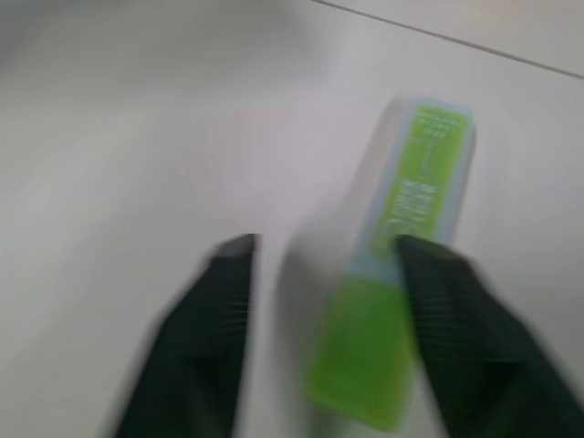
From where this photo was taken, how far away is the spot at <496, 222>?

11.4 cm

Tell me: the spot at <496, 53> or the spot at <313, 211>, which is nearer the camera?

the spot at <313, 211>

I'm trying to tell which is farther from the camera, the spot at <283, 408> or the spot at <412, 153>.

the spot at <412, 153>

